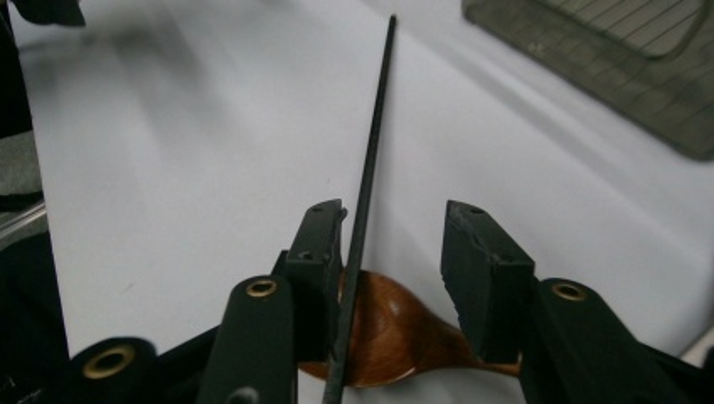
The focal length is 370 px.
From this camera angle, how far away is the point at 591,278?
13.4cm

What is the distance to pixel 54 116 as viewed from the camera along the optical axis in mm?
249

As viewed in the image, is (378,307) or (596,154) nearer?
(378,307)

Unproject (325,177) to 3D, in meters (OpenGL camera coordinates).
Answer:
(-0.015, 0.012, -0.180)

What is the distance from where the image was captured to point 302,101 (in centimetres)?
21.0

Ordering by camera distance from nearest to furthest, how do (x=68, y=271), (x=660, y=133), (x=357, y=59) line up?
(x=660, y=133), (x=68, y=271), (x=357, y=59)

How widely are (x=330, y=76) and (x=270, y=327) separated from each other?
0.604ft

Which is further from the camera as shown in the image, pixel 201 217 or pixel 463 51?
pixel 463 51

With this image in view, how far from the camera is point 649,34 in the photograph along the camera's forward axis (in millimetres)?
137

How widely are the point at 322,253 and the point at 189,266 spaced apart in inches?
4.70

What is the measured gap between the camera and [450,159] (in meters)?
0.172

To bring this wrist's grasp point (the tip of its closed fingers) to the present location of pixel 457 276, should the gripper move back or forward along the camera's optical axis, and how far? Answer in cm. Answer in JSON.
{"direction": "back", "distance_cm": 2.1}

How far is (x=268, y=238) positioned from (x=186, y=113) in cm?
11.1

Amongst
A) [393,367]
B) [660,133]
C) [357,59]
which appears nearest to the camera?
[393,367]

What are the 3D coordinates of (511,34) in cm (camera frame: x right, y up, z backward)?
(8.2, 8.9, -19.3)

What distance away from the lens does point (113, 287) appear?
172 millimetres

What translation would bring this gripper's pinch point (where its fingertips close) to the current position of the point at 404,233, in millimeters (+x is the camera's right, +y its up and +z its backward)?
(12, -7, -45)

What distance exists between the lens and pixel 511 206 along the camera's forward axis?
0.154 metres

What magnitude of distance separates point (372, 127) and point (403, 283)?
0.084 metres

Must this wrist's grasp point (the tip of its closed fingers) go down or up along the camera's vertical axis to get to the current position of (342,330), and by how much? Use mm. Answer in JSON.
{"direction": "down", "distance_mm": 37}

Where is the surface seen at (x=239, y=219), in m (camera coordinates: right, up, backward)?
(-0.056, -0.009, -0.177)

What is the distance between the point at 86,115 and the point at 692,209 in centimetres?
33.2

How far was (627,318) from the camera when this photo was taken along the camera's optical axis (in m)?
0.125

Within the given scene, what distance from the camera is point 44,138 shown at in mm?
238

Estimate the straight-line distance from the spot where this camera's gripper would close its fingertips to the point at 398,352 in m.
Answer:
0.043

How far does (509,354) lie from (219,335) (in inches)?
2.23

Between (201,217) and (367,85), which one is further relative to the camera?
(367,85)
